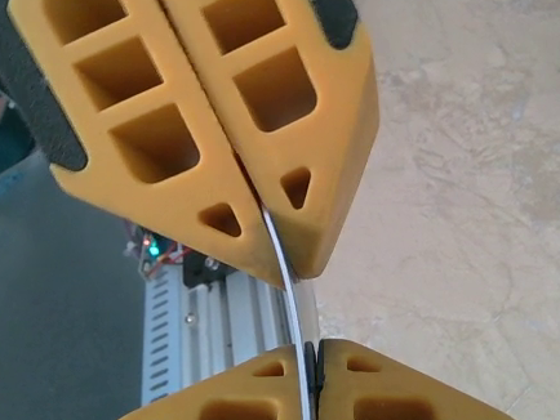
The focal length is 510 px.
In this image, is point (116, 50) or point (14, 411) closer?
point (116, 50)

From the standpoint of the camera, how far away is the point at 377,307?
0.364 metres

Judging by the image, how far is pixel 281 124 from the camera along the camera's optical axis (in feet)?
0.297

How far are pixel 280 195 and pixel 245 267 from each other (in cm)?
1.4

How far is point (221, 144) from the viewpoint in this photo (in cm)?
7.7

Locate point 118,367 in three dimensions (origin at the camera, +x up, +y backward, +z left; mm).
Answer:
(-139, -466, 142)

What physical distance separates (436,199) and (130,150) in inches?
13.23

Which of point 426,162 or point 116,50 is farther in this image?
point 426,162

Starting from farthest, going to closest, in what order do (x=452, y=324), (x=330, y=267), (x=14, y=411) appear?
(x=14, y=411)
(x=330, y=267)
(x=452, y=324)

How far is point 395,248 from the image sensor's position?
0.382 metres

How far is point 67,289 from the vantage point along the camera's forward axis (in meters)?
0.570

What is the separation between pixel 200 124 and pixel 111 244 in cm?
52.8

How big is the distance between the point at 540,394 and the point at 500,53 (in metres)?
0.290

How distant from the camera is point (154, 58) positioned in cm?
7.5

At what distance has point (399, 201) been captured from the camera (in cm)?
40.4

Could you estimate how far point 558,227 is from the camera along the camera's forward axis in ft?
1.063

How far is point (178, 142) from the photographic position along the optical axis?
3.45 inches

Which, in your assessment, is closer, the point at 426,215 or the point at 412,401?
the point at 412,401

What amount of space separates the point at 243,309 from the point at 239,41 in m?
0.363

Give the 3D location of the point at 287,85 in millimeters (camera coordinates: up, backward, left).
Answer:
(20, -83, -1)

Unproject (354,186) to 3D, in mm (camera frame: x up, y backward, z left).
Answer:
(4, -89, -13)

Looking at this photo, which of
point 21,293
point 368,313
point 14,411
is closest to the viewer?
point 368,313

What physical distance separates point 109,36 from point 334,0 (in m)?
0.033
